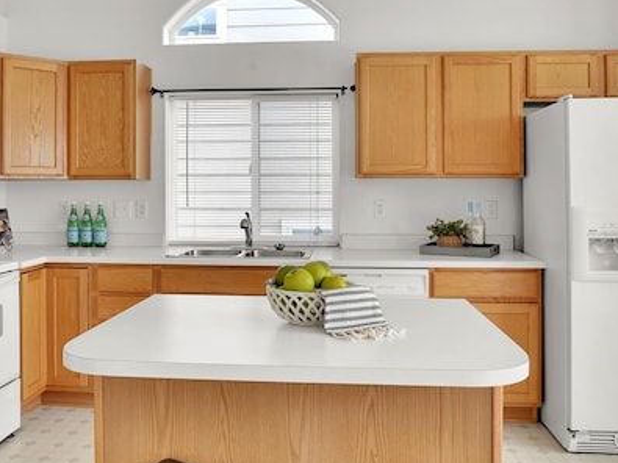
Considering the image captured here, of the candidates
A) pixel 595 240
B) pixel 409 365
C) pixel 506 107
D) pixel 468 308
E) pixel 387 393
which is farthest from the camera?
pixel 506 107

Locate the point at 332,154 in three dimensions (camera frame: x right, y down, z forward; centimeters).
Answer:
(15, -50, 419)

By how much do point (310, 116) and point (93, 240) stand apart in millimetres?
1600

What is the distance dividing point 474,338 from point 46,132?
3.10 m

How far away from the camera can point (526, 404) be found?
3520 mm

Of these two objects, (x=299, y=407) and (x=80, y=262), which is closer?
(x=299, y=407)

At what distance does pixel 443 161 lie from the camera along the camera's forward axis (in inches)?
150

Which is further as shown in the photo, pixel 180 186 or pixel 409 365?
pixel 180 186

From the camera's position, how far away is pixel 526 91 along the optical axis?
149 inches

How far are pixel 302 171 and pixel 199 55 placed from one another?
100 cm

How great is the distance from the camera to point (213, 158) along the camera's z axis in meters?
4.25

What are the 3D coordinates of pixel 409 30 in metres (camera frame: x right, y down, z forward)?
(0.62, -1.26, 4.11)

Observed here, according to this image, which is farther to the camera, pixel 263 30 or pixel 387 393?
pixel 263 30

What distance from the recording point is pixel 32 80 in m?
3.79

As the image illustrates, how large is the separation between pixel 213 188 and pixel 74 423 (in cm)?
166

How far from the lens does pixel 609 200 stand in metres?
3.08

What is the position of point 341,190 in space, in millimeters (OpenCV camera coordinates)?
(207, -264, 4164)

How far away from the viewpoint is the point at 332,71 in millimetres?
4133

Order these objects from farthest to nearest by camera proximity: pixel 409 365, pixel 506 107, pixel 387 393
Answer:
pixel 506 107
pixel 387 393
pixel 409 365

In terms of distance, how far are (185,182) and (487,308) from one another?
2061 mm

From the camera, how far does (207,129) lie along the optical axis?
4240 millimetres

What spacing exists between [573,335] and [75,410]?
267 centimetres

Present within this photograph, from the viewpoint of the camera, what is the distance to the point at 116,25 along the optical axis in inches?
166
